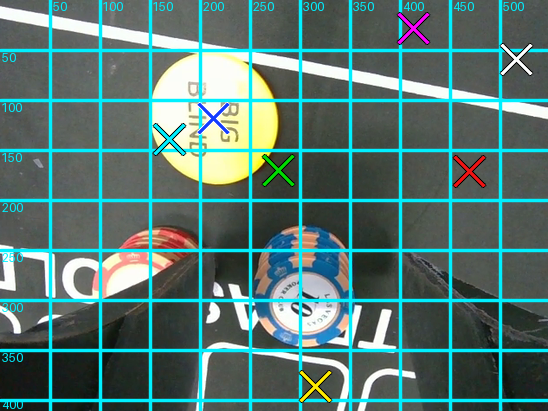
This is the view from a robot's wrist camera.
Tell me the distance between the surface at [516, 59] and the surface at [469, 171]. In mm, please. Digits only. 44
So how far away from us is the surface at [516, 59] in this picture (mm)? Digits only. 131
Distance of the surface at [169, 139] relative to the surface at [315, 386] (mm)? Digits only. 130
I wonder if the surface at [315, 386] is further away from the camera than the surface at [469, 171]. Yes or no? yes
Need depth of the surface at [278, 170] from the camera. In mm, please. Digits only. 151
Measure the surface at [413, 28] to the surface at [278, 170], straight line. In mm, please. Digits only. 72
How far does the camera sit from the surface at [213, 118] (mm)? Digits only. 144
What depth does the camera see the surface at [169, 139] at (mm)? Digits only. 148
